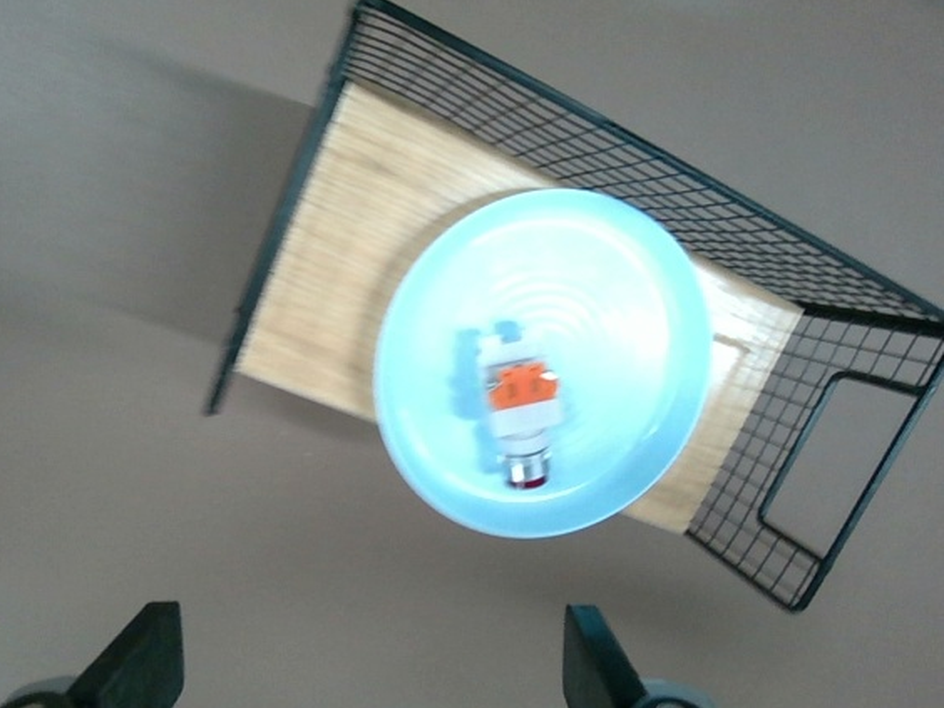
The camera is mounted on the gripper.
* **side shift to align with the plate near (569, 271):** Right 9.2 centimetres.
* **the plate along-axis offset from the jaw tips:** 18.6 centimetres.
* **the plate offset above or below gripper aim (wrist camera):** Up 11.1 centimetres.
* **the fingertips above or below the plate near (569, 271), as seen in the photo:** Below.
